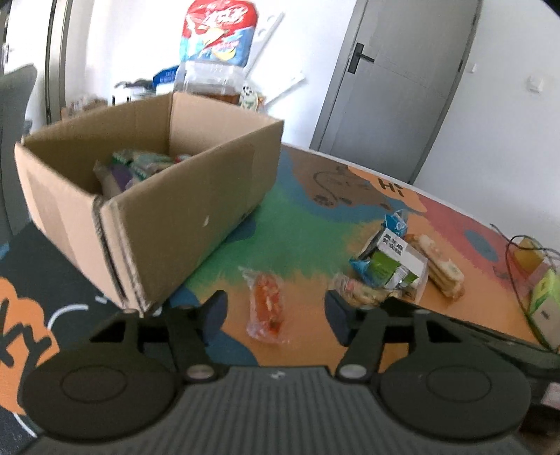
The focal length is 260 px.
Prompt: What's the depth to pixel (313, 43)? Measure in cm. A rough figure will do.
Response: 140 centimeters, roughly.

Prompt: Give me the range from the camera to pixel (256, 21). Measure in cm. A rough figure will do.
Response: 29 centimeters, roughly.

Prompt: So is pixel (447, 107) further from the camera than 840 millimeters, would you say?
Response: yep

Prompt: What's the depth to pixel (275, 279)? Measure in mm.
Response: Approximately 222 millimeters.

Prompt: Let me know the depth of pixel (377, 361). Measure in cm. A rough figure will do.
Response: Approximately 6 centimeters.

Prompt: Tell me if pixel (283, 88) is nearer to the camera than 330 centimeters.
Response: yep

